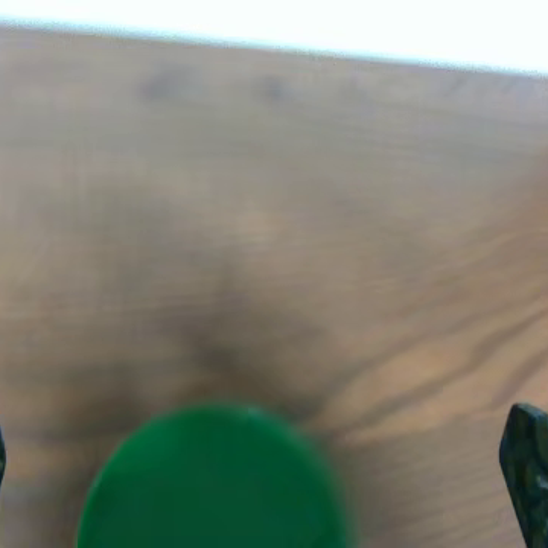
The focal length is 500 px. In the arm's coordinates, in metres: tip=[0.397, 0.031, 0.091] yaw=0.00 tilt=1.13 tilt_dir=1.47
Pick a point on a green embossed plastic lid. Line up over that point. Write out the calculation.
Green embossed plastic lid: pixel (215, 480)
Where the gripper would land: (215, 497)
Gap right in the picture ≈ 0.000 m
Gap up in the picture ≈ 0.004 m
Picture right, in the arm's axes = (cos(yaw), sin(yaw)) = (cos(0.00), sin(0.00)) = (1.000, 0.000)
Picture up, in the arm's axes = (-sin(yaw), cos(yaw)) = (0.000, 1.000)
Move = gap right * picture right + gap up * picture up = 0.000 * (1.000, 0.000) + 0.004 * (0.000, 1.000) = (0.000, 0.004) m
Target = tip + move = (0.397, 0.031) + (0.000, 0.004) = (0.397, 0.035) m
Distance to move = sqrt(0.000^2 + 0.004^2) = 0.004 m
Lined up to begin with (within 0.02 m)? 0.004 < 0.02, so yes
